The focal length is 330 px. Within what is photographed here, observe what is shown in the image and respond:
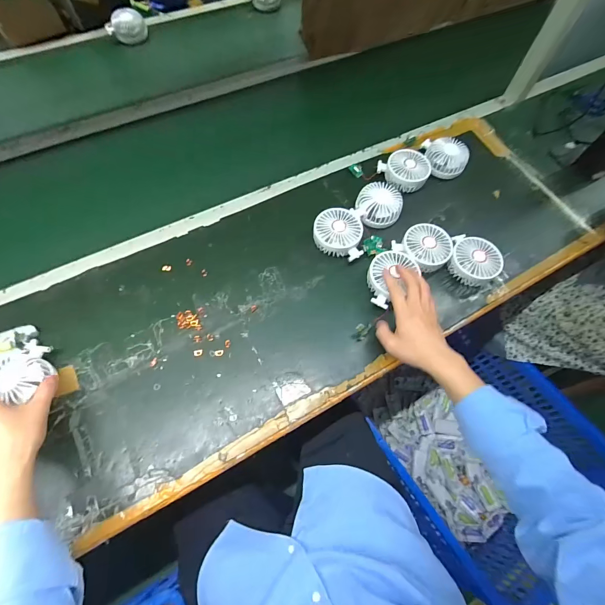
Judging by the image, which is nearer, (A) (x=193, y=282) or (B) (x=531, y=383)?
(A) (x=193, y=282)

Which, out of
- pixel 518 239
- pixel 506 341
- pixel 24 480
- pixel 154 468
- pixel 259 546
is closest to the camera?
pixel 24 480

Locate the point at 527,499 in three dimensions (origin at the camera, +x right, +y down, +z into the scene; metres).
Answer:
(0.259, 0.227, 0.375)

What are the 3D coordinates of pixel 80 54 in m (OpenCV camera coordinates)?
(-0.614, -0.683, 0.907)

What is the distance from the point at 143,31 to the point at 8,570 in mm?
1179

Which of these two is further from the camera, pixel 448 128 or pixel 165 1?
pixel 165 1

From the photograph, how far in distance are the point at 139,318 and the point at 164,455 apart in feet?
0.72

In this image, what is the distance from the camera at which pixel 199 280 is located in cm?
57.8

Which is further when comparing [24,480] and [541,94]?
[541,94]

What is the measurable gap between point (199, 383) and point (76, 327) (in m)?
0.22

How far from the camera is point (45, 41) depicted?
88.7 cm

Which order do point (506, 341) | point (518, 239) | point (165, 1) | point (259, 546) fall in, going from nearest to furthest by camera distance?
point (259, 546), point (518, 239), point (506, 341), point (165, 1)

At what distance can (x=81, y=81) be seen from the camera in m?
0.93

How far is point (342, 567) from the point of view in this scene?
45.2 cm

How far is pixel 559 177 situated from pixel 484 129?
0.627ft

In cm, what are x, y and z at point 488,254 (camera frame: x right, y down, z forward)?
(32.1, -8.4, 56.6)

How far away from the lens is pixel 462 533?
936 millimetres

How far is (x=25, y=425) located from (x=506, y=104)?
109.6 centimetres

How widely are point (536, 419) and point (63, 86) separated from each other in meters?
1.34

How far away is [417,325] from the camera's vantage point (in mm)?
473

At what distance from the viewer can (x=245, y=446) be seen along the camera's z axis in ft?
1.55

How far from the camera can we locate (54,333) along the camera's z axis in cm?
52.4

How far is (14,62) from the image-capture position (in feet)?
2.91
